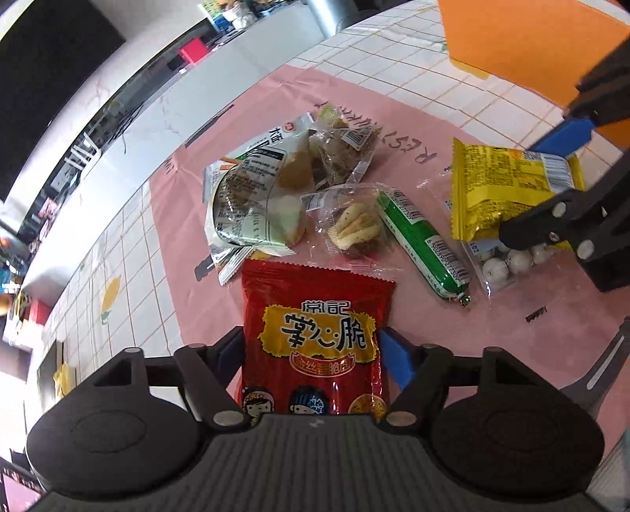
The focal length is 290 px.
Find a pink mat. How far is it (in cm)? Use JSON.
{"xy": [205, 299], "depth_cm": 23.6}
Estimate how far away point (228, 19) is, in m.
1.177
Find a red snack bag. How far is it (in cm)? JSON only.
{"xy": [319, 331], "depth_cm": 14.4}
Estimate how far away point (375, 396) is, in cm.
13.1
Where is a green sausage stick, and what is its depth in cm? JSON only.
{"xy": [421, 240], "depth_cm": 16.0}
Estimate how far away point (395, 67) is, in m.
0.288
